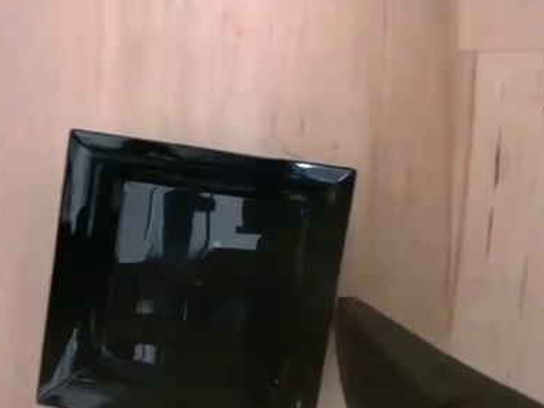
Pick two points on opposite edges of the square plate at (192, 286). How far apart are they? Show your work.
Real span ~ 6.6 cm
Edge pixels: (53, 268), (333, 314)
Span in pixels = sqrt((333 - 53)**2 + (314 - 268)**2) = 284 px
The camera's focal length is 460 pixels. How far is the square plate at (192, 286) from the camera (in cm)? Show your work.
Depth = focal length * real span / span in pixels = 460 * 6.6 / 284 = 10.7 cm
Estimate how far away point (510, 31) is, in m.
0.106
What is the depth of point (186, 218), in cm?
10.2
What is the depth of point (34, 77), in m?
0.118
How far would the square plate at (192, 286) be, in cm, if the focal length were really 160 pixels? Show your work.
Depth = focal length * real span / span in pixels = 160 * 6.6 / 284 = 3.7 cm
